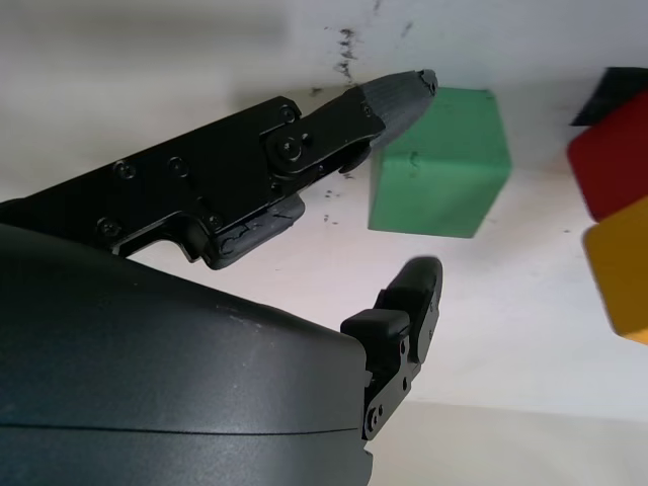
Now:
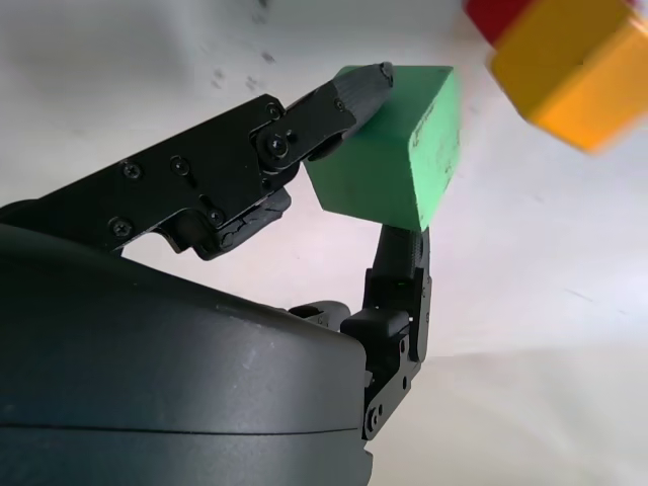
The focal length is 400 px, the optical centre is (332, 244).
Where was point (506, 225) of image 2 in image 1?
[588, 324]
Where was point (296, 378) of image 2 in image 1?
moved
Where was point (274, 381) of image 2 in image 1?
moved
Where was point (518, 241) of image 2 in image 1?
[601, 338]
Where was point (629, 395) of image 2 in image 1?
out of view
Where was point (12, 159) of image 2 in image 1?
hidden
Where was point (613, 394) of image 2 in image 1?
out of view
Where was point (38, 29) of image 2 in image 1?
[137, 148]
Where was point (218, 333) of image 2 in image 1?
on the gripper
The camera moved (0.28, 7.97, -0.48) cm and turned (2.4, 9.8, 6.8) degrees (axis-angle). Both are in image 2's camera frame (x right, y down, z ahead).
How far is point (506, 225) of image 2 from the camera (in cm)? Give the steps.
In image 1: (588, 324)
Lens distortion: small
Corrected for the turn = (588, 324) rotated by (-2.4, -9.8, -6.8) degrees = (510, 309)
Parallax in y = 309 − 225 = 84 px
Pixels from centre = 309 − 244 = 65 px
Depth = (focal length × move down − pixels from centre × move ahead) / parallax = (400 × 7.97 − 65 × (-0.48)) / 84 = (3188 − (-31.2)) / 84 = 3219.2 / 84 = 38.3 cm
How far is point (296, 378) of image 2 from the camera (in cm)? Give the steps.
In image 1: it moved, so can't triangulate
Depth ≈ 7.5 cm
